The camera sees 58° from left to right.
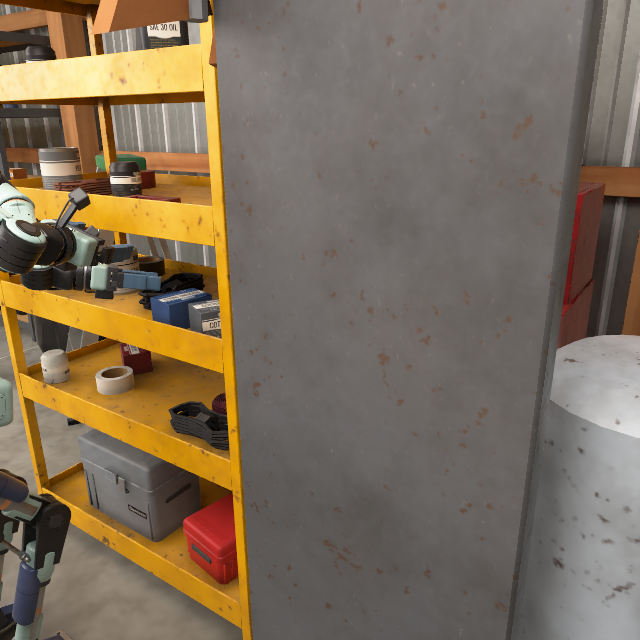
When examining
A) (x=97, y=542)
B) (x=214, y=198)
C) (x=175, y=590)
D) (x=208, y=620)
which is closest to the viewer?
(x=214, y=198)

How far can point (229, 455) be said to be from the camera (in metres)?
1.40

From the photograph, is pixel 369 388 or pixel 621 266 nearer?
pixel 369 388

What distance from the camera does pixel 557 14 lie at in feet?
1.86

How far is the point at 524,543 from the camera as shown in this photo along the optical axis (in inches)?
30.37

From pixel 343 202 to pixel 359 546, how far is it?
1.799 ft

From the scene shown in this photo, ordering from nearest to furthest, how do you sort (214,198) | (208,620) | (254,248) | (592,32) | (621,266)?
(592,32) < (254,248) < (214,198) < (208,620) < (621,266)

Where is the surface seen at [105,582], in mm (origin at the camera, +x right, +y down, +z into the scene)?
(-650, 796, 1745)

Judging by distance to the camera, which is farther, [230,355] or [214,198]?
[230,355]

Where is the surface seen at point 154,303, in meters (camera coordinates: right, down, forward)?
(-0.394, -0.039, 1.371)

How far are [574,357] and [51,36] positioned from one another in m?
3.53

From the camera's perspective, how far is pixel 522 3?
58.3 cm

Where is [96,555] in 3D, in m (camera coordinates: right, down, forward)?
(-0.720, 0.759, 1.854)

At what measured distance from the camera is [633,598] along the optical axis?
2.973 ft

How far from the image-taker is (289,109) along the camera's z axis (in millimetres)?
775

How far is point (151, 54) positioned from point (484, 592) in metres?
1.10

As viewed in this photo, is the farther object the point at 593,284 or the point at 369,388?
the point at 593,284

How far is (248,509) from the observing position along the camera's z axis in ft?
3.50

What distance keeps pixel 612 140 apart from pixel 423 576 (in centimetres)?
181.5

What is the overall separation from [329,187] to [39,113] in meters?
3.31

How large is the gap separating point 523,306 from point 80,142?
136.13 inches

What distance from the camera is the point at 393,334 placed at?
0.78 meters

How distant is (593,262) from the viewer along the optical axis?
6.562 feet
